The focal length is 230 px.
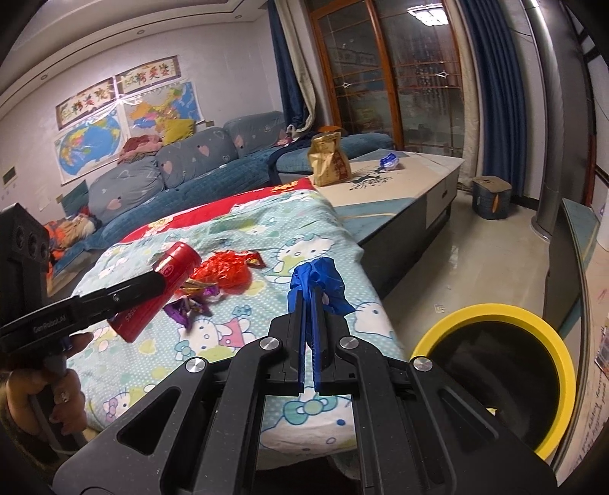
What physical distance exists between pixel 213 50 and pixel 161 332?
11.806 ft

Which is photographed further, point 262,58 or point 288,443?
point 262,58

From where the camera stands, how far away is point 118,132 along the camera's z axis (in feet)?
6.275

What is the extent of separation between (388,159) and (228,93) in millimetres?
2665

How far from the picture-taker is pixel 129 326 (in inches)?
4.73

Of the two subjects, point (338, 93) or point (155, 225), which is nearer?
point (155, 225)

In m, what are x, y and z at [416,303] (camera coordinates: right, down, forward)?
(0.484, 0.260, 0.903)

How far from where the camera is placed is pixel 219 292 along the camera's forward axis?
0.336 meters

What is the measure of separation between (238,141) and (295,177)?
1208 mm

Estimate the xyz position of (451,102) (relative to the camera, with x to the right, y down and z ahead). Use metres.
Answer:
(1.355, -1.291, 1.552)

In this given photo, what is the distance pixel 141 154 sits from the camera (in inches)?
80.79

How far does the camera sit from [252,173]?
2.164m

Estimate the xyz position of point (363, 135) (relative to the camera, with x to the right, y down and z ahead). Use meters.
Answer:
(0.565, -1.016, 2.021)

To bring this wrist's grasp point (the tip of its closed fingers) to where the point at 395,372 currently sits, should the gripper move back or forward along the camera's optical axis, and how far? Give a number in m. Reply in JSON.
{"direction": "back", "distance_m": 0.063}

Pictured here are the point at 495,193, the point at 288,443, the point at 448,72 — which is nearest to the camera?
the point at 288,443

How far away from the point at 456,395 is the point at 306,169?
6.200 ft

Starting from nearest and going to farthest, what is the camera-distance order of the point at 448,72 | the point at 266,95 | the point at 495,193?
the point at 495,193 → the point at 448,72 → the point at 266,95

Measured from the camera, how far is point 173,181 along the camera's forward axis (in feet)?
7.424

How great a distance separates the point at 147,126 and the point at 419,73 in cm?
307.9

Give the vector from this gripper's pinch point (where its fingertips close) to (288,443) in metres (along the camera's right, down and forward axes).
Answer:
(-0.015, 0.140, 0.020)

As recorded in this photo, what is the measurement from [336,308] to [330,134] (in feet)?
3.438

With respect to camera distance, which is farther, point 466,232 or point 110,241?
point 110,241

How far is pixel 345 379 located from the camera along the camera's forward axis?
63 millimetres

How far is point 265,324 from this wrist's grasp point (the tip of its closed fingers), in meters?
0.157

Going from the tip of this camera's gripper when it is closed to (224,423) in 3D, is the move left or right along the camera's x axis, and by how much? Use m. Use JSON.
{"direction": "left", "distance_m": 0.021}

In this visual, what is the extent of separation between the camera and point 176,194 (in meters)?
1.879

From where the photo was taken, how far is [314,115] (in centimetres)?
243.6
